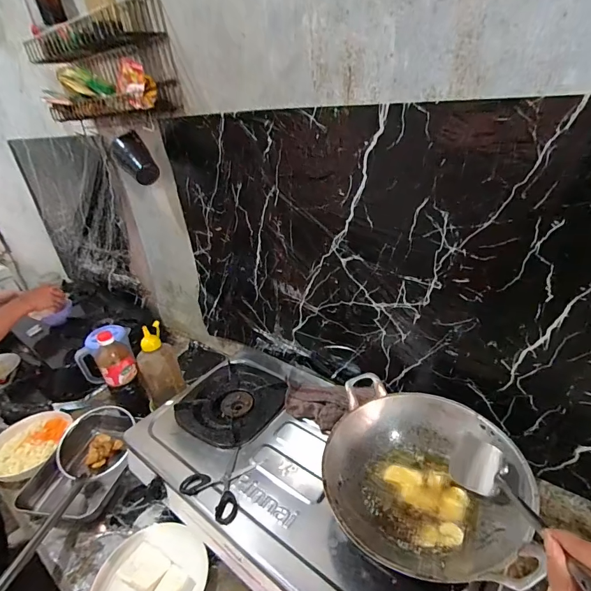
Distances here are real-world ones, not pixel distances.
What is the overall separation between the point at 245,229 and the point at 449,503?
65.5 cm

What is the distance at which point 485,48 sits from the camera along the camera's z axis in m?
0.444

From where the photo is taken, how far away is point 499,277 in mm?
545

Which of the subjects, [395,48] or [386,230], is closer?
[395,48]

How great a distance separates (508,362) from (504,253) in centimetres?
18.4

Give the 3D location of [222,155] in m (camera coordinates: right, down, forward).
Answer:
(-0.153, -0.293, 0.796)

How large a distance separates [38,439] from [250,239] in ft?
2.249

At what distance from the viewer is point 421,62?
49.3 cm

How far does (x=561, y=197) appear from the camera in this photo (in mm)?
457

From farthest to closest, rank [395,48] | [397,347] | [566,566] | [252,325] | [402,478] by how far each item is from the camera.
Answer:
[252,325] > [397,347] > [402,478] > [395,48] > [566,566]

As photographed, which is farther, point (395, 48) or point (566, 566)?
point (395, 48)

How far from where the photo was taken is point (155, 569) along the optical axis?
61.5cm

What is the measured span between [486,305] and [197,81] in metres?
0.668

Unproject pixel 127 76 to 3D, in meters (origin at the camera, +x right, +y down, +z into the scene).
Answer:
(-0.326, -0.422, 0.745)

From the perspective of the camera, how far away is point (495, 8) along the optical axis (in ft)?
1.383

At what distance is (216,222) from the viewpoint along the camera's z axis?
0.909 metres

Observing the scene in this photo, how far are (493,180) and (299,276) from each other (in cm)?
42.2

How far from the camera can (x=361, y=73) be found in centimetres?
54.7

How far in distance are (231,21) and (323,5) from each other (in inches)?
7.24

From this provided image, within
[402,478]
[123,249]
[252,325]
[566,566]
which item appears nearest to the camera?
[566,566]

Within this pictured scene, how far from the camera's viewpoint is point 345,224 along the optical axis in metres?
0.681

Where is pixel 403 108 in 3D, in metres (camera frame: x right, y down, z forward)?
(0.151, -0.261, 0.532)

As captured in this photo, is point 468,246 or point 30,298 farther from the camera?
point 30,298
